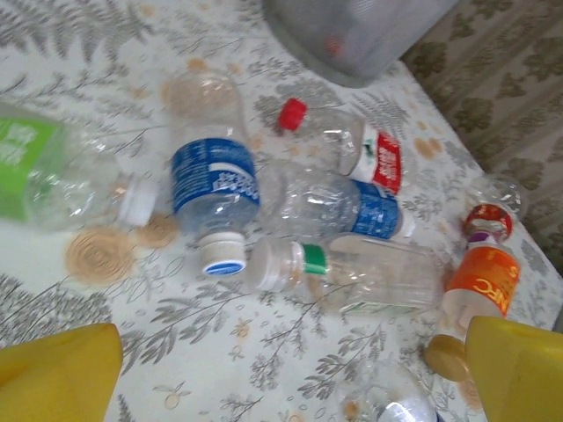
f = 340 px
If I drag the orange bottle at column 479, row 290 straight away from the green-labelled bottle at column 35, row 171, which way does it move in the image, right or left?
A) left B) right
B

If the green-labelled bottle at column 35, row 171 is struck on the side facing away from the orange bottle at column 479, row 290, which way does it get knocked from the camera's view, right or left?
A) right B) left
A

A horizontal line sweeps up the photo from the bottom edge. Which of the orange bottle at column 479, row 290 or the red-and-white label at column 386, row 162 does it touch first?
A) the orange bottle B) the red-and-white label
A

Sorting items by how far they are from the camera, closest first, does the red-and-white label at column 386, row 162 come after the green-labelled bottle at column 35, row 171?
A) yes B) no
A

